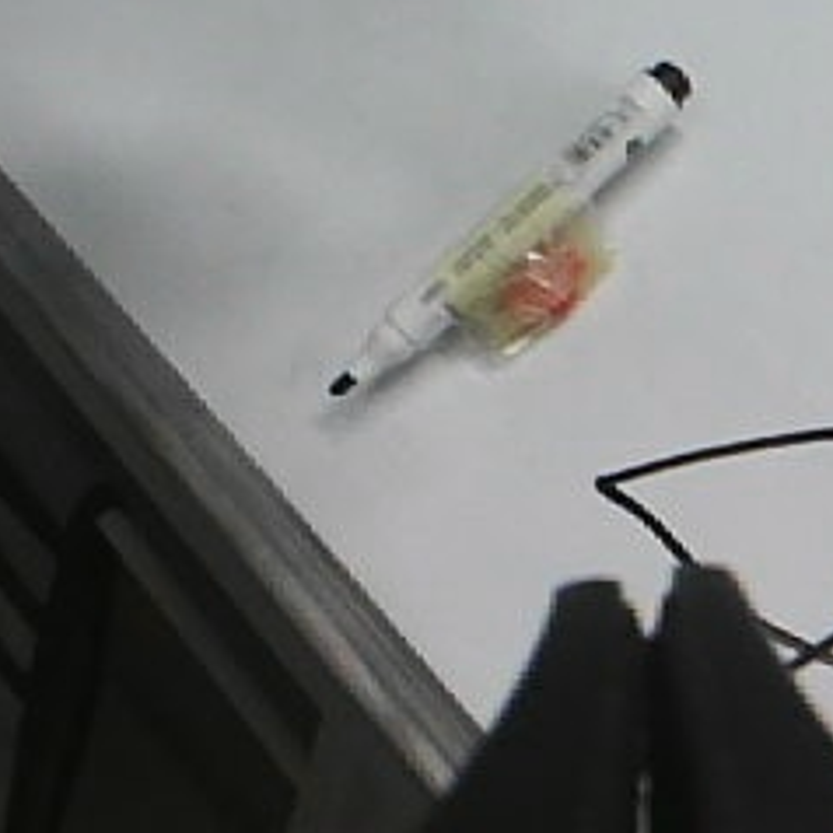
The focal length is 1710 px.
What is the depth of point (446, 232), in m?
0.499
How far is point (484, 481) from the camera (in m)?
0.457
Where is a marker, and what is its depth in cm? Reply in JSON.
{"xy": [470, 271], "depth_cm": 46.2}
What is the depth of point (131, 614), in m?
0.632
